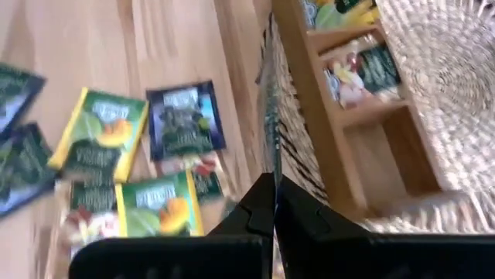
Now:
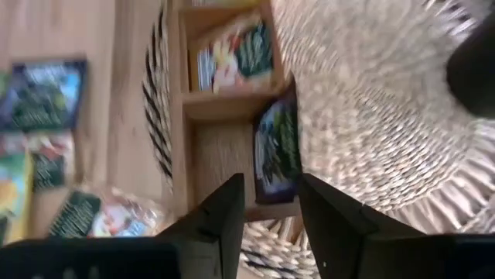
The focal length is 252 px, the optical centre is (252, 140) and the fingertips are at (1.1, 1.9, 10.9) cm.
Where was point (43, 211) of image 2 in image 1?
[207, 221]
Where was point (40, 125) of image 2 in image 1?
[191, 146]
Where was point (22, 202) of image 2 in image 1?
[194, 215]
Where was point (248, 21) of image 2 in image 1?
[364, 43]
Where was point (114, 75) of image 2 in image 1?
[234, 94]
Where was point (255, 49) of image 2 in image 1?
[377, 67]
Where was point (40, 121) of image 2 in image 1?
[191, 142]
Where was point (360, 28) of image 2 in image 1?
[428, 38]
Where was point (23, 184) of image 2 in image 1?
[191, 200]
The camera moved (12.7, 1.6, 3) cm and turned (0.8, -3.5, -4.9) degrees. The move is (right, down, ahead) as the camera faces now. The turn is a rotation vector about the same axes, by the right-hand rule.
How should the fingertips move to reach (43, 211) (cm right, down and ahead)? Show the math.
Same point in image 1: (207, 221)
Lens distortion: small
Corrected for the turn = (207, 221) rotated by (-0.8, 3.5, 4.9) degrees = (216, 221)
Parallax in x = 216 - 43 = 173 px
Pixels from centre = 216 - 252 = -36 px
Depth = (focal length * move right - pixels from centre * move ahead) / parallax = (252 * 12.7 - (-36) * 3) / 173 = (3200.4 - (-108)) / 173 = 3308.4 / 173 = 19.1 cm
Right of the camera: about -16.1 cm
Down from the camera: about 5.4 cm
From the fingertips = (right, down, depth) - fingertips = (-16.1, 5.4, 19.1) - (1.1, 1.9, 10.9) = (-17.2, 3.5, 8.2) cm
Between the fingers? no
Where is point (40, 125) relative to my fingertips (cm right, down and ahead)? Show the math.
Same point in image 1: (191, 146)
Lens distortion: small
Corrected for the turn = (191, 146) rotated by (-0.8, 3.5, 4.9) degrees = (207, 145)
Parallax in x = 207 - 40 = 167 px
Pixels from centre = 207 - 252 = -45 px
Depth = (focal length * move right - pixels from centre * move ahead) / parallax = (252 * 12.7 - (-45) * 3) / 167 = (3200.4 - (-135)) / 167 = 3335.4 / 167 = 20.0 cm
Right of the camera: about -17.2 cm
Down from the camera: about -1.2 cm
From the fingertips = (right, down, depth) - fingertips = (-17.2, -1.2, 20.0) - (1.1, 1.9, 10.9) = (-18.3, -3.1, 9.1) cm
Between the fingers? no
